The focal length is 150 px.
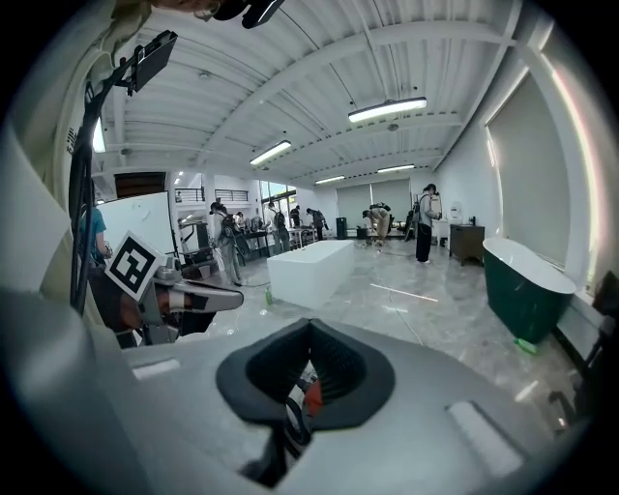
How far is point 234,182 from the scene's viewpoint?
4.653 meters

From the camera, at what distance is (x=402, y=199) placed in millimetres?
4691

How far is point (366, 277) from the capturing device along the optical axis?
229.2cm

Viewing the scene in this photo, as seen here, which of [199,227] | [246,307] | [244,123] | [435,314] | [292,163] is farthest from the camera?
[292,163]

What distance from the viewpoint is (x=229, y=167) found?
11.517ft

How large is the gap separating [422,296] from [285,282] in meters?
1.696

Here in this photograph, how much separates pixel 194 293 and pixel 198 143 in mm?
3595

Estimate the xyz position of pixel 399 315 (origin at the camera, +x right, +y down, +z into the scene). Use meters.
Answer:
(0.890, 0.706, 1.249)

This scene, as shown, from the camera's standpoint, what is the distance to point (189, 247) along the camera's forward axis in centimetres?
307.1

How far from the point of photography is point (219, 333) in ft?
3.963

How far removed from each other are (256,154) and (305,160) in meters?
1.479

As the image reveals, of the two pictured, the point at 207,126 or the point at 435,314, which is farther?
the point at 207,126

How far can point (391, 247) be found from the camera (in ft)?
14.029

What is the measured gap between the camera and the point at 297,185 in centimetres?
504.2

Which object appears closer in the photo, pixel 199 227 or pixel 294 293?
pixel 294 293

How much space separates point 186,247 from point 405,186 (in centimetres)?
716.1

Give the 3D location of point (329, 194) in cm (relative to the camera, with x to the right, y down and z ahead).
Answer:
(67.7, -193.6, 532.4)

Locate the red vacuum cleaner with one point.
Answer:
(311,394)
